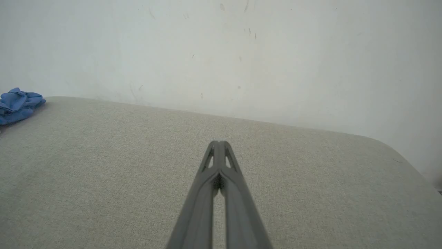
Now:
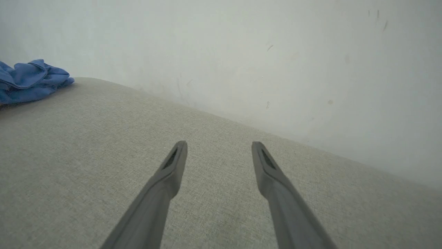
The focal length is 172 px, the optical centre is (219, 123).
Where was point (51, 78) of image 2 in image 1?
[31, 100]
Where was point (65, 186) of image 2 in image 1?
[80, 155]
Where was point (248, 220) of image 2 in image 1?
[183, 150]
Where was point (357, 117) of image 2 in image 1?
[256, 93]
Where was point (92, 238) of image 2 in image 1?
[106, 169]
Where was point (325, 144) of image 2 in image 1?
[244, 114]
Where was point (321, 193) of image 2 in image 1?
[223, 134]
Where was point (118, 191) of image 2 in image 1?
[112, 151]
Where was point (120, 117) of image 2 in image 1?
[96, 118]
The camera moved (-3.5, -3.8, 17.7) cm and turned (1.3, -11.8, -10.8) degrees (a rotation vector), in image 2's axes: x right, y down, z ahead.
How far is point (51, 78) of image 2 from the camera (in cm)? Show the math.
In image 1: (31, 100)
Lens distortion: too large to triangulate
Estimated depth ≈ 32.1 cm
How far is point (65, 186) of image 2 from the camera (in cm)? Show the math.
In image 1: (80, 155)
Lens distortion: small
With the camera's turn undone = (80, 155) rotated by (-1.3, 11.8, 10.8) degrees = (127, 134)
Disparity in x = 127 − 65 = 62 px
Pixels from centre = 127 − 219 = -92 px
Depth = (focal length × move right − pixels from centre × move ahead) ÷ disparity = (172 × (-3.5) − (-92) × 17.7) ÷ 62 = (-602 − (-1628.4)) ÷ 62 = 1026.4 ÷ 62 = 16.6 cm
